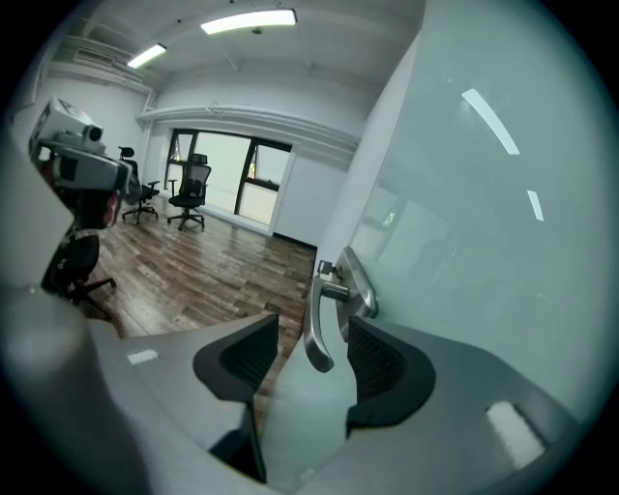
Comparing how far the point at [222, 189] and the point at [276, 136] are from the camera, the nearer is the point at [276, 136].
The z-distance from the camera to the point at [288, 165] is 7.1 feet.
The estimated depth of the point at [358, 126] from the camera is 5.7 feet.
The camera depth at the point at [309, 162] is 7.0 feet.
